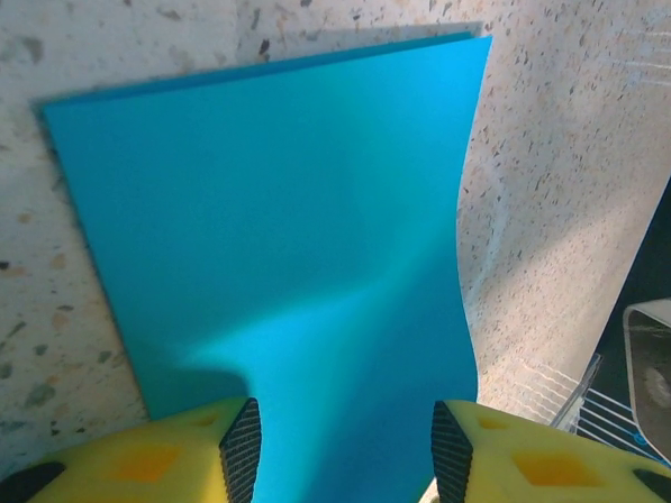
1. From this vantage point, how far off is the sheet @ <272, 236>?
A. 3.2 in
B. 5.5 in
A
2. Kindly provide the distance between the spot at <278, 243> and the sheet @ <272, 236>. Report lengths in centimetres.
0.2 cm
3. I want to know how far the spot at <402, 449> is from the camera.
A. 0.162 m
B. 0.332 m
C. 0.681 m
A
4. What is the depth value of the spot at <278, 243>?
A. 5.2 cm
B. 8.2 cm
B
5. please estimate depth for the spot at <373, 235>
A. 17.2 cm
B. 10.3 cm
B
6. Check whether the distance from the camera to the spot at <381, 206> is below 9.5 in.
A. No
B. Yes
B
